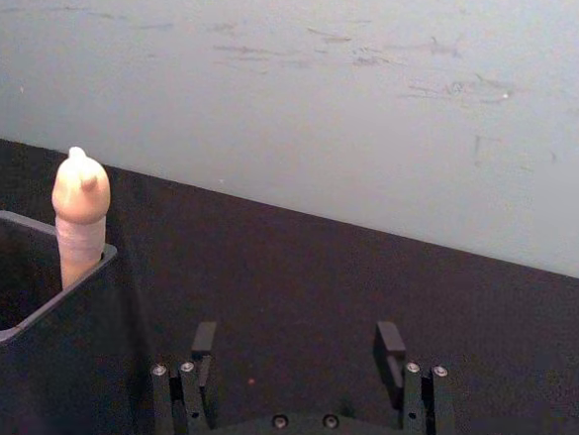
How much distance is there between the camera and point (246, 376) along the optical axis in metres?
0.26

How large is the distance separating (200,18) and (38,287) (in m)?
0.31

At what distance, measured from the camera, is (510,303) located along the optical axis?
1.096 feet

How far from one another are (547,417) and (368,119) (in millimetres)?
268

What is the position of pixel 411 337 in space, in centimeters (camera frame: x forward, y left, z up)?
(29.8, -9.2, -9.1)

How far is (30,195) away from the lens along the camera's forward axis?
40.7 cm

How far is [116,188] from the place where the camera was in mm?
435

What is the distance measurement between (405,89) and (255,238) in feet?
0.64

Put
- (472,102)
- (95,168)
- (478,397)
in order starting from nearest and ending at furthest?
1. (95,168)
2. (478,397)
3. (472,102)

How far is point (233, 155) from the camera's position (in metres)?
0.44

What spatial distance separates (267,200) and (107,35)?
9.95 inches

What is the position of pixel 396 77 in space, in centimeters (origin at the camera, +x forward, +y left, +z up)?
(34.8, -9.6, 12.5)

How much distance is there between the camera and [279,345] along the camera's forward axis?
28.3cm

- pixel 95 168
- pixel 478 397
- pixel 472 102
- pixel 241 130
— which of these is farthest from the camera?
pixel 241 130

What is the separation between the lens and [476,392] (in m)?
0.27

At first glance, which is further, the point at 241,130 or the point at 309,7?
the point at 241,130

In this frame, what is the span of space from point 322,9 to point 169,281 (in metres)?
0.27

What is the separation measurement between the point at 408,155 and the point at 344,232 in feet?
0.32

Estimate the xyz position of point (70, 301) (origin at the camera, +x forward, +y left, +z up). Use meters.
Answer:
(0.128, 0.073, -0.028)

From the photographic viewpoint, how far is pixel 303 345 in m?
0.28

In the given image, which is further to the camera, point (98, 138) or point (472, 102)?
point (98, 138)

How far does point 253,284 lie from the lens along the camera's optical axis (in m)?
0.33

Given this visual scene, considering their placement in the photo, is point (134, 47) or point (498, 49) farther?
point (134, 47)
